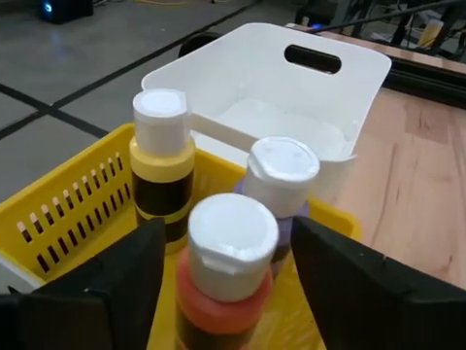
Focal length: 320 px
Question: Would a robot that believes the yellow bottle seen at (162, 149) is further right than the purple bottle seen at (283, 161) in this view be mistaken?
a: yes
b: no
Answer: a: yes

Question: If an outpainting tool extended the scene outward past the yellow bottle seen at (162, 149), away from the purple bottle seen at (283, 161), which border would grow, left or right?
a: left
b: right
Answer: a: left

